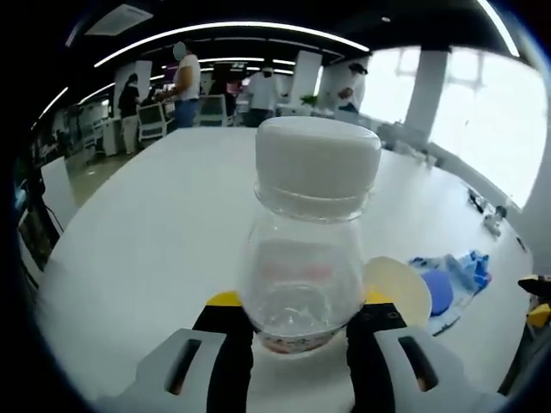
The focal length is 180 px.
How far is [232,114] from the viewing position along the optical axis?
7.397 ft

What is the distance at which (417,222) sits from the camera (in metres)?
0.36

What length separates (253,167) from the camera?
44.4cm

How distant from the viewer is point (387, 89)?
2659 millimetres

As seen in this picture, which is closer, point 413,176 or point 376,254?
point 376,254

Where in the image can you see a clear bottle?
[306,249]

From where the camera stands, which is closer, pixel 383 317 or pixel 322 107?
pixel 383 317

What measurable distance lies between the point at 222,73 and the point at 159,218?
124.61 inches

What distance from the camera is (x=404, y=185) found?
21.50 inches

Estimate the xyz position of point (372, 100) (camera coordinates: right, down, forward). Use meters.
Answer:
(1.717, -2.454, 3.186)

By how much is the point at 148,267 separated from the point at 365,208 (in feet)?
1.31

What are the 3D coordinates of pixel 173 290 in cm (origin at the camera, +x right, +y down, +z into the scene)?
(-13.6, 8.8, 16.0)

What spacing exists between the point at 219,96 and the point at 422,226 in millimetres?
2474

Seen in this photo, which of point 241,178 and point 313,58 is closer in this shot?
point 241,178

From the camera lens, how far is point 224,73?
7.234 ft

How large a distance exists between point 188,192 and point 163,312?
9.50 inches

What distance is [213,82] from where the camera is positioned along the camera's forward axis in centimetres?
206.6

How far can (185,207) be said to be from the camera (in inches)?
10.88
